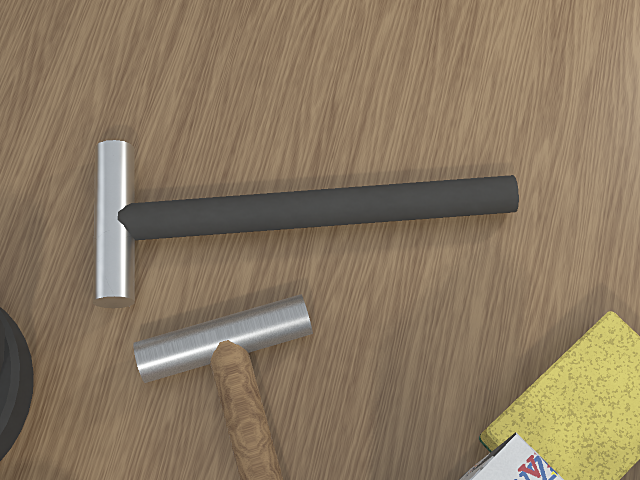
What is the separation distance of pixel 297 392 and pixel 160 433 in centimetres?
9.0

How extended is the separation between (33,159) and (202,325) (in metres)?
0.181

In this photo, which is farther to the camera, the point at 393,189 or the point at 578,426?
the point at 393,189

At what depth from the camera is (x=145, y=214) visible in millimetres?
599

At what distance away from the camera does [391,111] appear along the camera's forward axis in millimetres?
650

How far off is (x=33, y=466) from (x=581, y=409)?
0.337 m

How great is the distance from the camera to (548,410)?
54.1 cm

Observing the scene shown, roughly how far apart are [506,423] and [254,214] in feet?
0.676

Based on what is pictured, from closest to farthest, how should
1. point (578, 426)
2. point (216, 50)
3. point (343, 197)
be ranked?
point (578, 426) < point (343, 197) < point (216, 50)

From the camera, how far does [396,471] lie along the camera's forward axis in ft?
1.850

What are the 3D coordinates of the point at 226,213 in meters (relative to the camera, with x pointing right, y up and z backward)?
(-0.061, 0.017, -0.598)

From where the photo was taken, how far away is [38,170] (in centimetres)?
63.9

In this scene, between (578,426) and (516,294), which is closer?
(578,426)

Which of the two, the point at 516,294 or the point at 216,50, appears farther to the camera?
the point at 216,50

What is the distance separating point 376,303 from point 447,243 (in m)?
0.064

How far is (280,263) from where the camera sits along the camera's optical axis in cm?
61.2

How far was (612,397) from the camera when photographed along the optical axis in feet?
1.781

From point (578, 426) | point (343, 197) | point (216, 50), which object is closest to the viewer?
point (578, 426)

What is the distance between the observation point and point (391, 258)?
2.007ft

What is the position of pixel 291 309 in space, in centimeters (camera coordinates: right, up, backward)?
(-1.8, -4.4, -57.3)

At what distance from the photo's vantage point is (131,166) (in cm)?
61.9

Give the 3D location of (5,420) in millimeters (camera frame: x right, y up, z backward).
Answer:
(-188, -108, -547)

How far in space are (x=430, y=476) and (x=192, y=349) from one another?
0.166 meters
